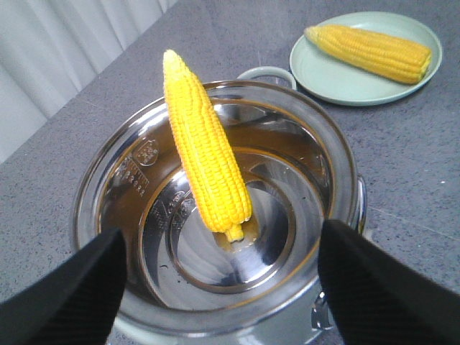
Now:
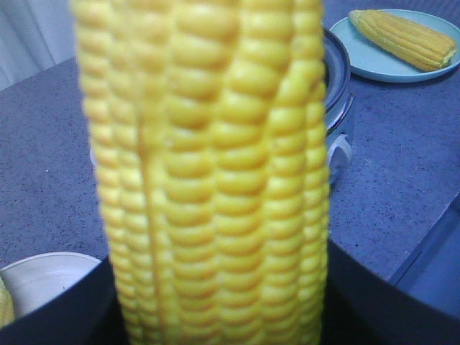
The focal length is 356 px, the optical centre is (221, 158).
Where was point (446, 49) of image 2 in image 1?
[422, 58]
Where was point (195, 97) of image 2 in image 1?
out of view
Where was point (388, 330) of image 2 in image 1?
on the gripper
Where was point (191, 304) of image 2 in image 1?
out of view
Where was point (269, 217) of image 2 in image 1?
out of view
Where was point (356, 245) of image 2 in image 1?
hidden
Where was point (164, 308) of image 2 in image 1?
out of view
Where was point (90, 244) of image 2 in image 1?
out of view
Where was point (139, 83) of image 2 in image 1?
out of view
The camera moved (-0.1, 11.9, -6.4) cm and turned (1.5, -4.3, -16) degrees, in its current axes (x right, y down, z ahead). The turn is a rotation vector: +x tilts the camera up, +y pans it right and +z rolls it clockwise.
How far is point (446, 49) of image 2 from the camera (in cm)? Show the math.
Match in image 1: (422, 58)
Lens distortion: small
With the camera's turn undone = (422, 58) rotated by (-1.5, 4.3, 16) degrees = (477, 129)
Shift in y = 129 - 49 = 80 px
Pixels from centre = 129 - 158 = -29 px
Depth = (focal length × move down - pixels from centre × move ahead) / shift = (356 × 11.9 - (-29) × (-6.4)) / 80 = (4236.4 - 185.6) / 80 = 4050.8 / 80 = 50.6 cm
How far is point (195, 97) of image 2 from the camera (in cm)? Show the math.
Match in image 1: out of view, so can't triangulate
Estimated depth ≈ 6.1 cm
